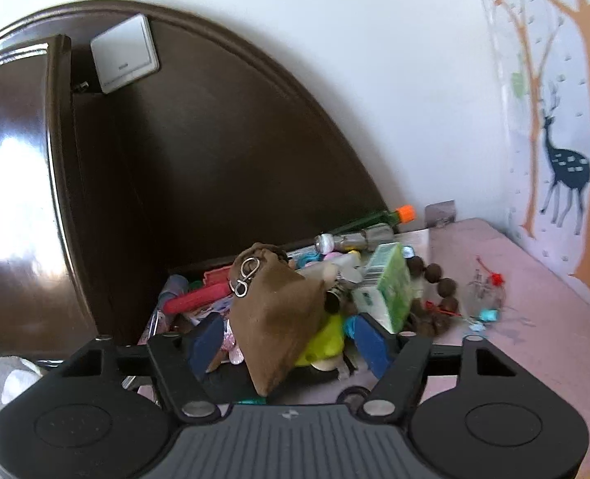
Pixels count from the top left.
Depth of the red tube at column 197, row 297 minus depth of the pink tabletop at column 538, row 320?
Approx. 0.102 metres.
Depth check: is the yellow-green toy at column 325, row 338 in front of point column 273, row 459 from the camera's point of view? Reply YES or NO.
NO.
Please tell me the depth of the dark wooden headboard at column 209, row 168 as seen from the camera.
Approx. 0.359 metres.
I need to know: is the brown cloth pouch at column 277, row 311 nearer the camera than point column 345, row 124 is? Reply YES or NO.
YES.
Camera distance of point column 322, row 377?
Approx. 0.212 metres.
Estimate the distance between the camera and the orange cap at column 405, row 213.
Approx. 0.363 metres.
